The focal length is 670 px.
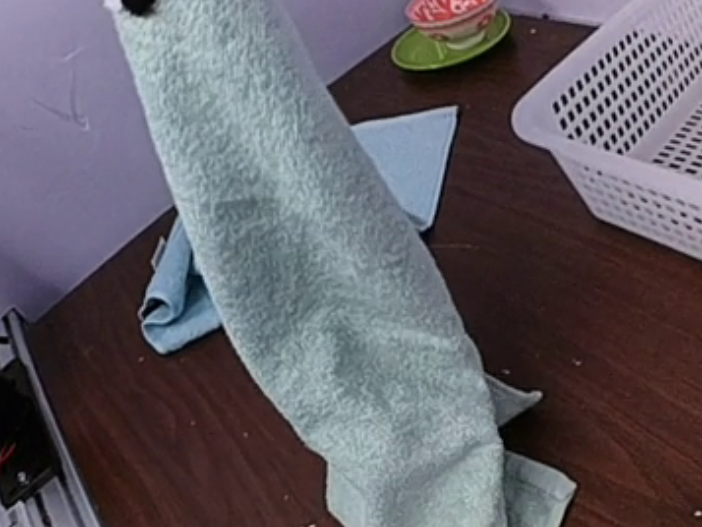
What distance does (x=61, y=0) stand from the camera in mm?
665

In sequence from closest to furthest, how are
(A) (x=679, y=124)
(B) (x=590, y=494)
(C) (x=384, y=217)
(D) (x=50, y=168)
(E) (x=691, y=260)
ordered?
(C) (x=384, y=217)
(B) (x=590, y=494)
(E) (x=691, y=260)
(A) (x=679, y=124)
(D) (x=50, y=168)

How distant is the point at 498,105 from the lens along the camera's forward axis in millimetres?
655

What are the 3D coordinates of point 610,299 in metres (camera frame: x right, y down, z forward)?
(0.177, 0.025, 0.432)

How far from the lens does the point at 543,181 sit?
0.544m

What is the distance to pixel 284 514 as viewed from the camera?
415mm

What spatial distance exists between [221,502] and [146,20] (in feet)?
1.136

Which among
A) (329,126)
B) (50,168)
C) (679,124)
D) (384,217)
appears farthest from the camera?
(50,168)

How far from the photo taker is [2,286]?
0.736 m

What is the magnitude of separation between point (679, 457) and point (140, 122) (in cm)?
68.3

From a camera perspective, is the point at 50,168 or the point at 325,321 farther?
the point at 50,168

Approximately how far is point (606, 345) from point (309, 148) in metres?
0.267

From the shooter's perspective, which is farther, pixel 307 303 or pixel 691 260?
pixel 691 260

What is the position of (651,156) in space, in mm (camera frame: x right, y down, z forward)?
(244, -86, 500)

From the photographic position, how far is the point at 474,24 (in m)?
0.714

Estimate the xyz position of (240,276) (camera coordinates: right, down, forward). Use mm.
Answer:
(-41, 5, 249)

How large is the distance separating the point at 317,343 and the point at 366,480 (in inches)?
3.17

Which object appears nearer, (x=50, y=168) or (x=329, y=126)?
(x=329, y=126)

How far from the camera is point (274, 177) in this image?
23.6 centimetres

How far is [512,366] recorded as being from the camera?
0.428 metres

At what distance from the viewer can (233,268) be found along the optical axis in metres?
0.246

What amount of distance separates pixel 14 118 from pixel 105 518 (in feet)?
1.511

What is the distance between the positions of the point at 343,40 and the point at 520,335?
600 mm
